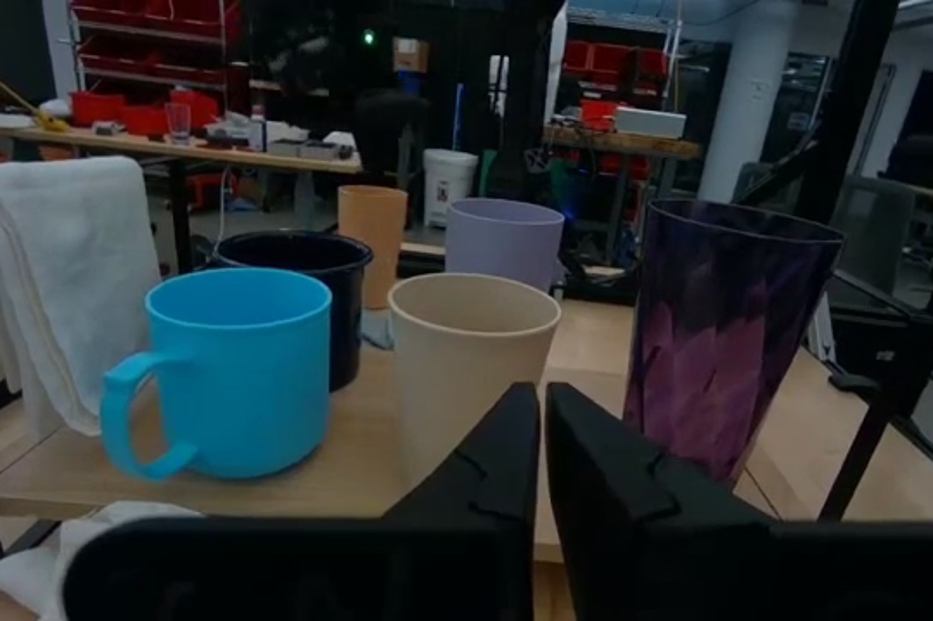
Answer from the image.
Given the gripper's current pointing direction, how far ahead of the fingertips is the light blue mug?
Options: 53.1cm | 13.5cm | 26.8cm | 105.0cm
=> 13.5cm
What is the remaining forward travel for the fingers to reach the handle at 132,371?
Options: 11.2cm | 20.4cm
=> 11.2cm
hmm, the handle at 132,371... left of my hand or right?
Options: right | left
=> left
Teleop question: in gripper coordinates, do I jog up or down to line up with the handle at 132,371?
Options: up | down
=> down
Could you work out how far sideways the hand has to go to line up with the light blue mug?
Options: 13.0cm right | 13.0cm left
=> 13.0cm left
